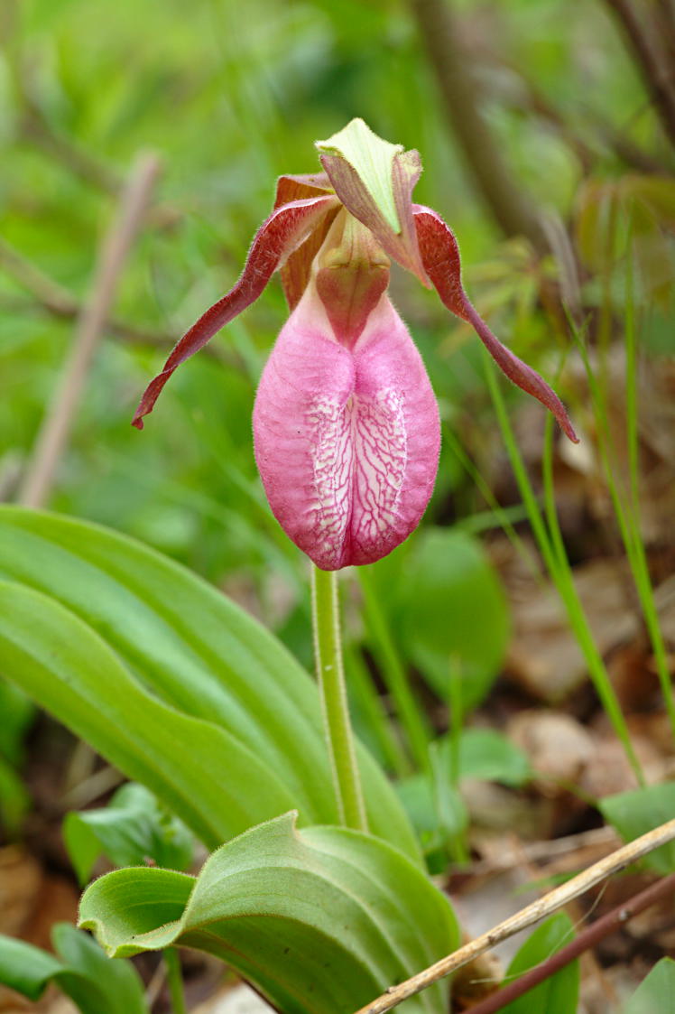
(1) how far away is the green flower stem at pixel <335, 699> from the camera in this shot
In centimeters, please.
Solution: 24.0 centimetres
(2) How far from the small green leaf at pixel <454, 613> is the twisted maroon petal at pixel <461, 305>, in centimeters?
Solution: 18.0 centimetres
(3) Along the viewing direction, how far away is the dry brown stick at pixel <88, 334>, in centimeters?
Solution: 43.1 centimetres
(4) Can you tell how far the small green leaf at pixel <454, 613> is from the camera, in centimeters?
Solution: 39.2 centimetres
